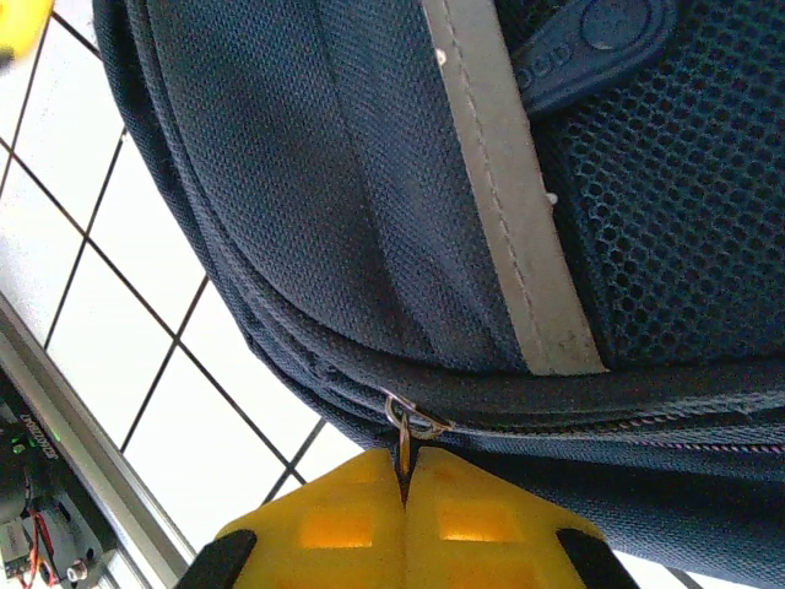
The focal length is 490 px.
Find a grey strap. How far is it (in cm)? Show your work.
Pixel: (492, 123)
Edges: (474, 197), (541, 177)
Size in pixels = √((541 − 474)² + (197 − 177)²) = 70 px
Actual size ≈ 1.0 cm
Depth = focal length × actual size ÷ size in pixels = 490 × 1.0 ÷ 70 = 7.0 cm
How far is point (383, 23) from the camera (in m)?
0.08
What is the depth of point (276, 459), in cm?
25.0
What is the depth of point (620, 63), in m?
0.07
